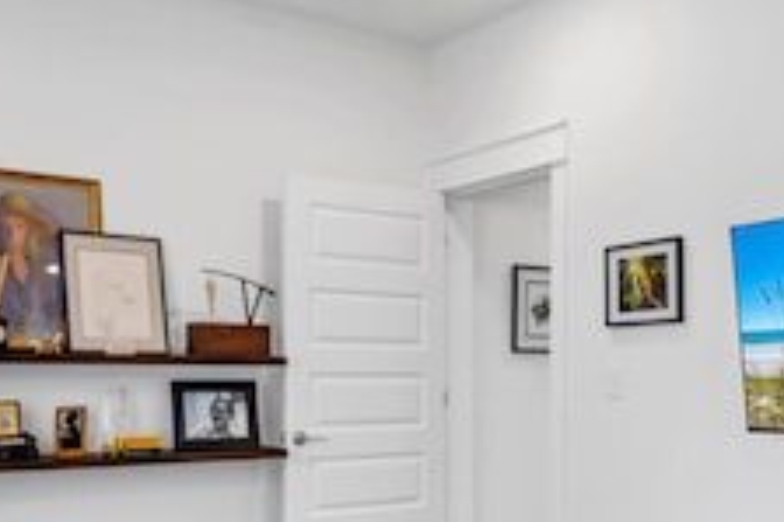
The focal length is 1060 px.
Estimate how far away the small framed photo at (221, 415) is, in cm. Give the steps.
Opposite edges: (171, 415), (259, 415)
Real span ~ 36.9 cm
Span in pixels = 259 - 171 = 88 px
Distance from the camera = focal length * real span / span in pixels = 1060 * 36.9 / 88 = 444.5 cm
